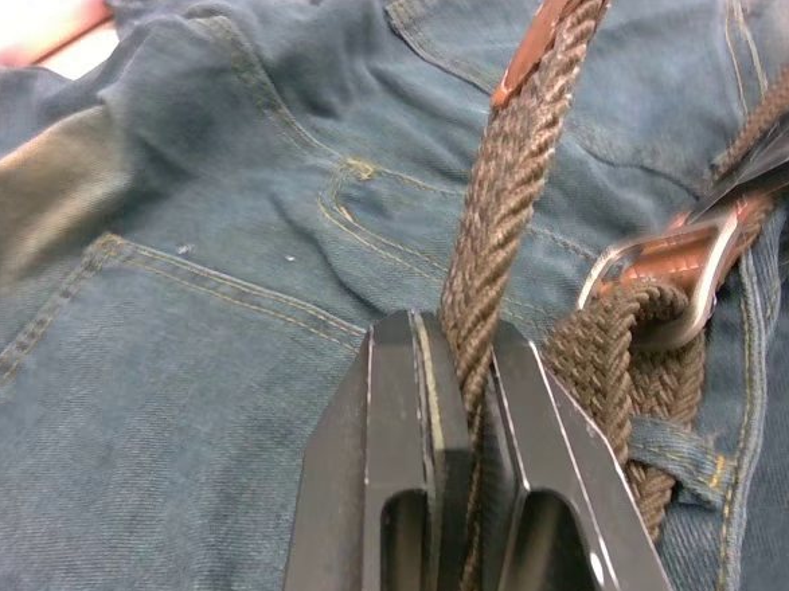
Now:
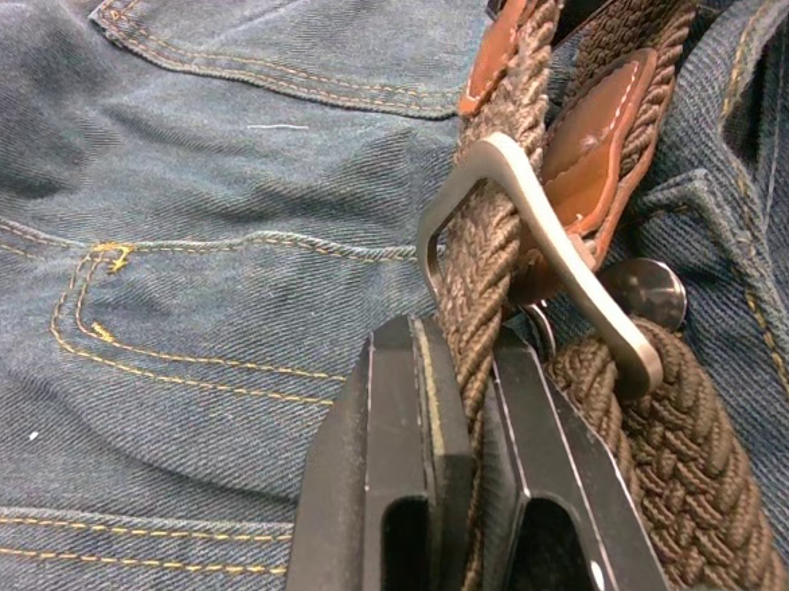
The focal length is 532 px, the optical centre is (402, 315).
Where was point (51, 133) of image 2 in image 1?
[342, 78]
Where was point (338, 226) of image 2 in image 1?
hidden
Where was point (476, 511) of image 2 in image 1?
on the gripper
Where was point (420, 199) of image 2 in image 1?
[574, 207]
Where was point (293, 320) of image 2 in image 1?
hidden
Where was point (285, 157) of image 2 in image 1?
hidden
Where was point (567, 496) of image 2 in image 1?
on the gripper
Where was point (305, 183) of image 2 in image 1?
hidden
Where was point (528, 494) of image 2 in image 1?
on the gripper
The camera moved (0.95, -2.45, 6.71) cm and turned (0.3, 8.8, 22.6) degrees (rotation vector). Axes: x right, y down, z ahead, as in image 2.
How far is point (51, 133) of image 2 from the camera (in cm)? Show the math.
Match in image 1: (342, 78)
Lens distortion: small
Corrected for the turn = (342, 78) rotated by (-0.3, -8.8, -22.6) degrees = (168, 130)
Parallax in x = 168 − 51 = 117 px
Pixels from centre = 168 − 402 = -234 px
Depth = (focal length × move right − pixels from centre × move ahead) / parallax = (532 × 0.95 − (-234) × 6.71) / 117 = (505.4 − (-1570.14)) / 117 = 2075.54 / 117 = 17.7 cm
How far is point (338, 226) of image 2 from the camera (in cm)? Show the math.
Match in image 1: hidden, so can't triangulate
Estimated depth ≈ 13.0 cm
